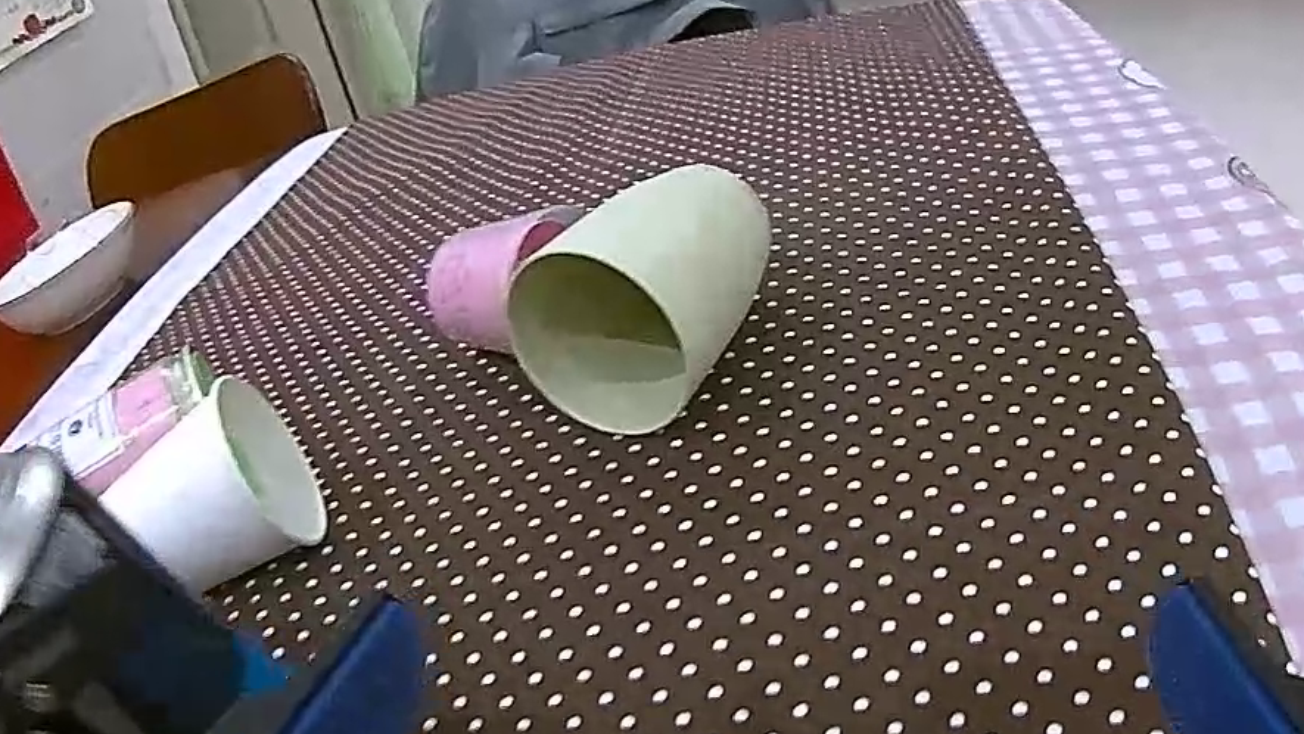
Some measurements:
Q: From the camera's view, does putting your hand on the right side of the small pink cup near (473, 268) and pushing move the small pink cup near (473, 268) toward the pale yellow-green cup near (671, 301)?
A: no
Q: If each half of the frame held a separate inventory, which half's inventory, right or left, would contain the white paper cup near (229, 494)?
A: left
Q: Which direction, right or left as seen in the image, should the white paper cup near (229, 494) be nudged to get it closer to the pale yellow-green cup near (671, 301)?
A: right
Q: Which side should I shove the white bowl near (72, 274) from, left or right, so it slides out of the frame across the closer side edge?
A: right
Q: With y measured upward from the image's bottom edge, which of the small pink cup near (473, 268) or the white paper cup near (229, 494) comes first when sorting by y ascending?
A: the white paper cup
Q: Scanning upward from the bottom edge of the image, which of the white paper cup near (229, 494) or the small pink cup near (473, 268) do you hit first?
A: the white paper cup
